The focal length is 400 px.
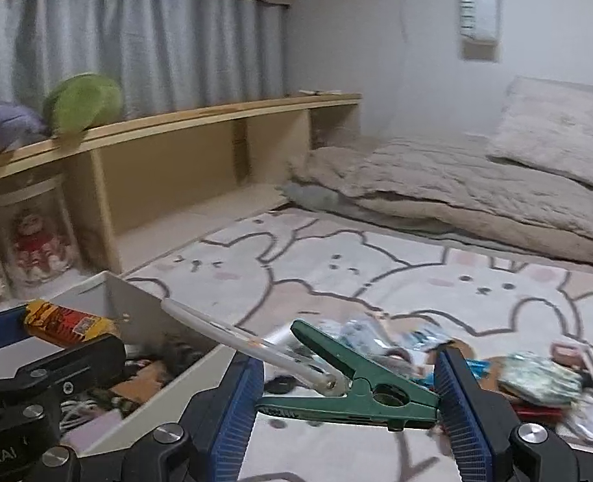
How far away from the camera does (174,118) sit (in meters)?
0.785

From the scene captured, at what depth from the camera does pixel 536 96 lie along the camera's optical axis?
0.941 meters

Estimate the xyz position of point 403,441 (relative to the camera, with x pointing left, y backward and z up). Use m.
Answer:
(-0.114, -0.393, -0.223)

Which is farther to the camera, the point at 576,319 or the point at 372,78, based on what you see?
the point at 372,78

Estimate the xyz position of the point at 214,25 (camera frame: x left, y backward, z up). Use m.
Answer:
(0.292, -1.182, 0.713)

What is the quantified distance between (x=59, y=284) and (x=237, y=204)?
57.4 cm

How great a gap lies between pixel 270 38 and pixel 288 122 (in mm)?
464

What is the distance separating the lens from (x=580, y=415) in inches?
13.92

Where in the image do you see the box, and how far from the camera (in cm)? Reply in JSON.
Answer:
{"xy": [133, 301], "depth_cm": 51.6}

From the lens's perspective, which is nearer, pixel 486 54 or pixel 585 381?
pixel 585 381

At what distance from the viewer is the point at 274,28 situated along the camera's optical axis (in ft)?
4.645

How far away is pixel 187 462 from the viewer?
0.229ft

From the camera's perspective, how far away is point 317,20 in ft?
4.599

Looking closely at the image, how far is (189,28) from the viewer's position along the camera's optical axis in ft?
3.629

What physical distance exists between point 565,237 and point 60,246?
3.557 ft

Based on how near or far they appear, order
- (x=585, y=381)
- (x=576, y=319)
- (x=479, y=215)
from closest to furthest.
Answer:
(x=585, y=381) → (x=576, y=319) → (x=479, y=215)

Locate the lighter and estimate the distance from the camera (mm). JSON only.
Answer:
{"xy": [68, 321], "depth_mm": 169}

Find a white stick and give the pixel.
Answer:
(243, 337)

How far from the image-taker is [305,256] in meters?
0.853

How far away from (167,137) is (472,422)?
3.724ft

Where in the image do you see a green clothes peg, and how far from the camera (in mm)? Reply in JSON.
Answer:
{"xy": [360, 396], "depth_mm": 102}
